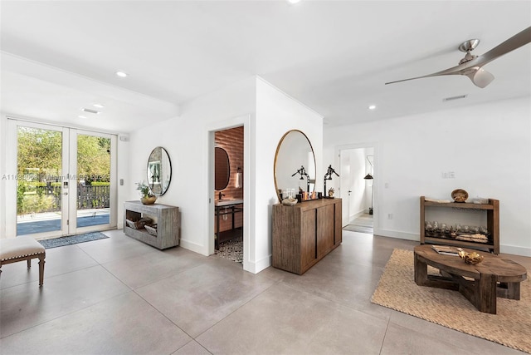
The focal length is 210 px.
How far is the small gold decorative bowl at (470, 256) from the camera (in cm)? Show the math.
Endpoints: (458, 253), (483, 258)
Physical size ~ 26.9 cm
Size in pixels = sqrt((483 - 458)**2 + (258 - 253)**2) = 25 px
Depth = focal length * physical size / size in pixels = 210 * 26.9 / 25 = 226.0 cm
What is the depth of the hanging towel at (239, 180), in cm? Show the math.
Endpoints: (239, 172), (239, 188)
Physical size ~ 37.5 cm
Size in pixels = 188 - 172 = 16 px
Depth = focal length * physical size / size in pixels = 210 * 37.5 / 16 = 492.2 cm
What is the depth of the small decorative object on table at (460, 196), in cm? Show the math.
Endpoints: (451, 195), (468, 195)
Physical size ~ 33.3 cm
Size in pixels = 468 - 451 = 17 px
Depth = focal length * physical size / size in pixels = 210 * 33.3 / 17 = 411.4 cm
